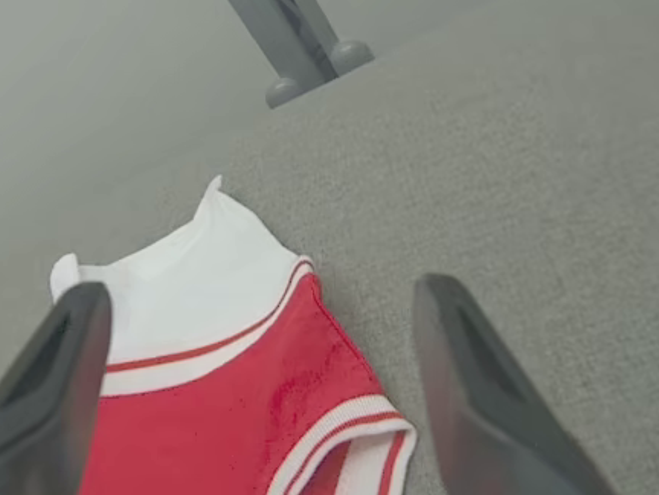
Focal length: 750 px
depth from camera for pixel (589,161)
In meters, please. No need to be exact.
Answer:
0.30 meters
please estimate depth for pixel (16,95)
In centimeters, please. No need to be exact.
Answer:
71 centimeters
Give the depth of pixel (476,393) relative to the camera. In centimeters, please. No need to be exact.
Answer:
9 centimeters
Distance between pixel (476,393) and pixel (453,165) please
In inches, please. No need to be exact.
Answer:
10 inches
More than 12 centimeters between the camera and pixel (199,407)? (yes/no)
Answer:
Yes
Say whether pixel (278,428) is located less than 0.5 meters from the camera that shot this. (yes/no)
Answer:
Yes
